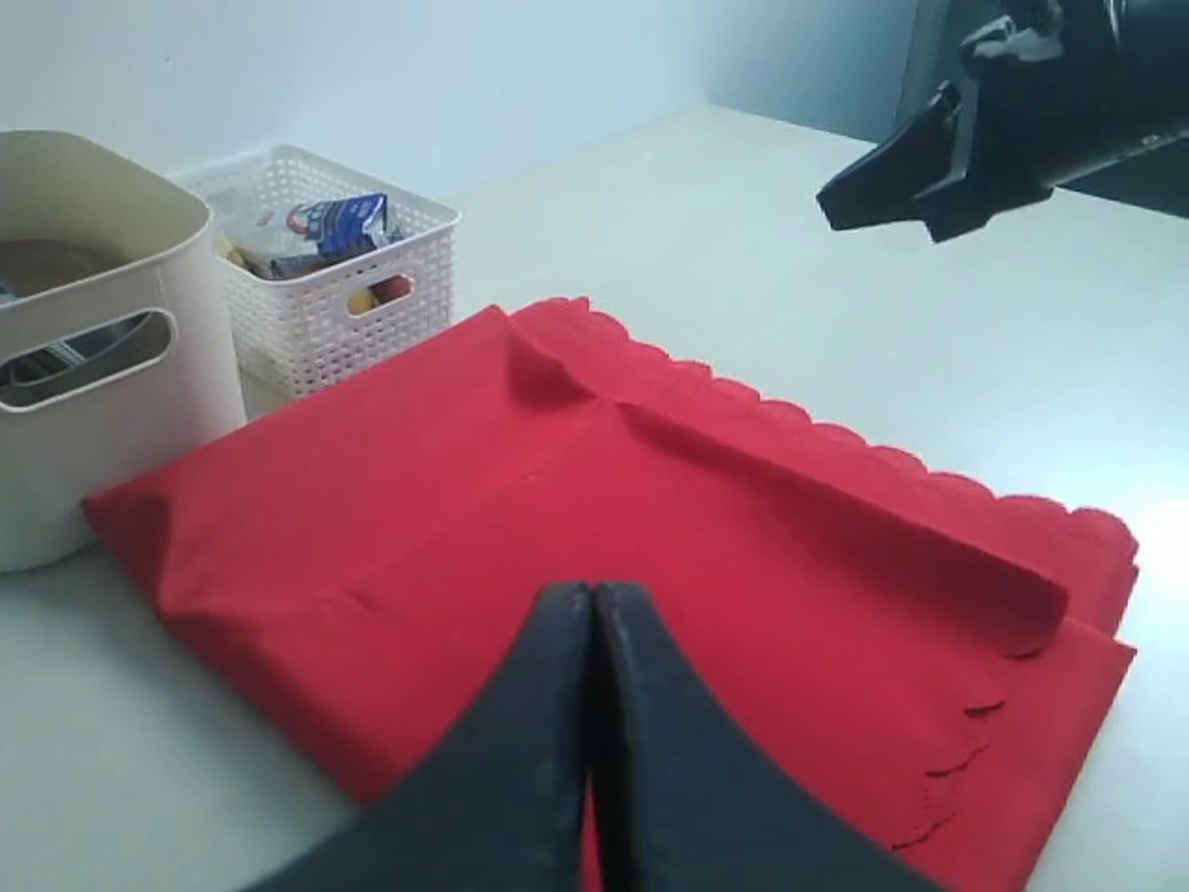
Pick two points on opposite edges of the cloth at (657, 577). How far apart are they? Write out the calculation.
True size ≈ 47.6 cm
Edge pixels: (106, 493), (1134, 650)
Size in the image = √((1134 - 106)² + (650 - 493)²) = 1040 px
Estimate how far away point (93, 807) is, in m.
0.349
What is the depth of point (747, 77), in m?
1.163
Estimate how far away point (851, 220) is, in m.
0.439
